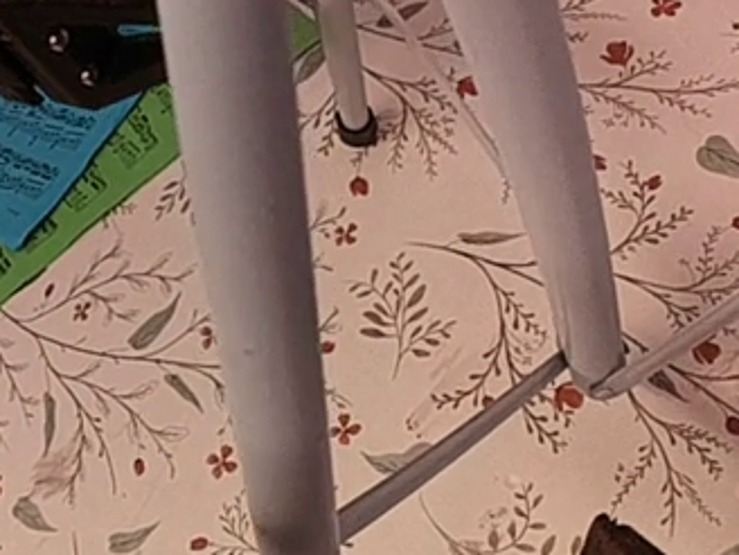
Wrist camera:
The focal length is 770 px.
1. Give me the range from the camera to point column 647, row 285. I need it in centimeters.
28.5 centimetres
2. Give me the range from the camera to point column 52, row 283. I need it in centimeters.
40.2 centimetres
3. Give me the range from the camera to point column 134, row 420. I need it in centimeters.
33.7 centimetres
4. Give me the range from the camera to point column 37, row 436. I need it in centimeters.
35.1 centimetres
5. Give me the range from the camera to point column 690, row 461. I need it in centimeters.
24.8 centimetres
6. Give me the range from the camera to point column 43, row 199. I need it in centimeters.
43.9 centimetres
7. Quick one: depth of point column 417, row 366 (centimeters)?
30.4 centimetres
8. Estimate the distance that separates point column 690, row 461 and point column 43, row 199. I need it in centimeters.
38.1 centimetres
